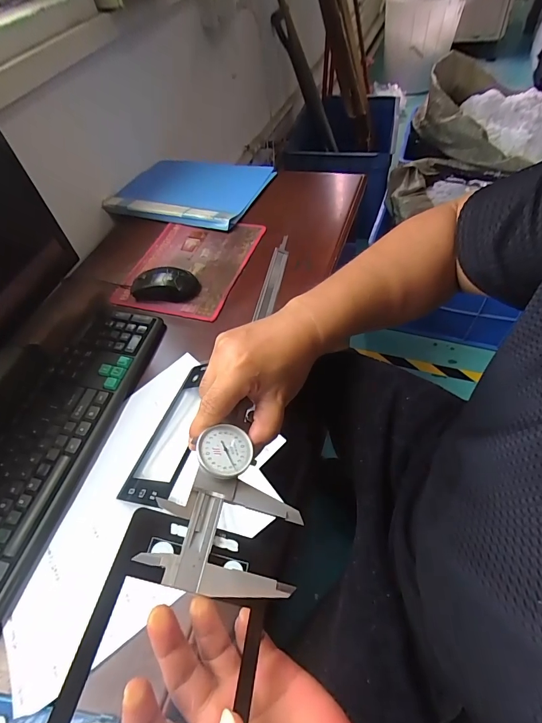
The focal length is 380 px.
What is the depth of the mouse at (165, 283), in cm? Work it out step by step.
Opposite edges: (131, 284), (201, 288)
Real size ≈ 11.9 cm
Size in the image = √((201 − 131)² + (288 − 284)²) = 70 px
Distance from the camera = focal length × real size / size in the image = 380 × 11.9 / 70 = 64.6 cm
